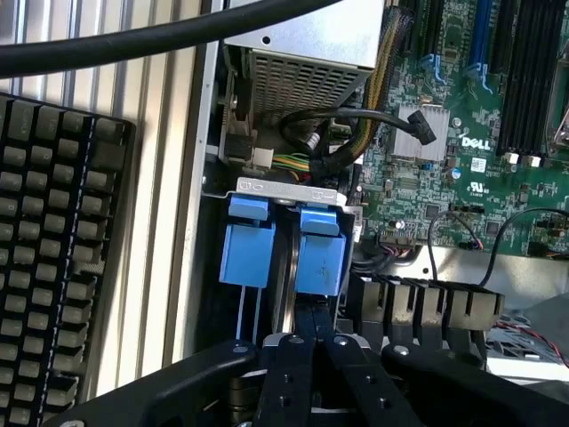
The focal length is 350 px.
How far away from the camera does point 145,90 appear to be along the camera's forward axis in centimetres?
29.6

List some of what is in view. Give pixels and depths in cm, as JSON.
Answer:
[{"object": "black keyboard", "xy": [52, 267], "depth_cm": 26.4}, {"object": "motherboard", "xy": [479, 177], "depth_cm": 30.6}, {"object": "power supply", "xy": [303, 67], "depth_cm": 14.9}, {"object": "disk", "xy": [319, 258], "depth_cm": 15.6}, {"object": "slatted table", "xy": [170, 177], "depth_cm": 30.0}, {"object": "silver bar", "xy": [289, 188], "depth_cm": 15.2}]

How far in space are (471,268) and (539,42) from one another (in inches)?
8.06

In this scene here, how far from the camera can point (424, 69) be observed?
293 mm

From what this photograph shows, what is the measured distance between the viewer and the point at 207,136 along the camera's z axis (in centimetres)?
13.7

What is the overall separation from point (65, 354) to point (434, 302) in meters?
0.28

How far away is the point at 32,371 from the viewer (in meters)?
0.27

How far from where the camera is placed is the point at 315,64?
0.471ft

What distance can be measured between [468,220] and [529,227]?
0.195ft

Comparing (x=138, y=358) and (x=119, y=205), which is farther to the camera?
(x=138, y=358)

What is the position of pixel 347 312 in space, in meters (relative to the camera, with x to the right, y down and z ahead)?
(0.044, 0.067, 0.247)

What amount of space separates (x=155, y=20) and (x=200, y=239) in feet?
0.79

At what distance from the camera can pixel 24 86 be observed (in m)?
0.29

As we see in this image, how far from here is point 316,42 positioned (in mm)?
140

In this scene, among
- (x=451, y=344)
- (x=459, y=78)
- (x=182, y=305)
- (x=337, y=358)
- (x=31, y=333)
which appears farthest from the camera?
(x=459, y=78)

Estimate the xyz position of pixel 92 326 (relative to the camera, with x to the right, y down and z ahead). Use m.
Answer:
(-0.158, 0.090, 0.286)

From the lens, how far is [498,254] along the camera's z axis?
323 mm

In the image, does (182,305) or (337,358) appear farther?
(182,305)
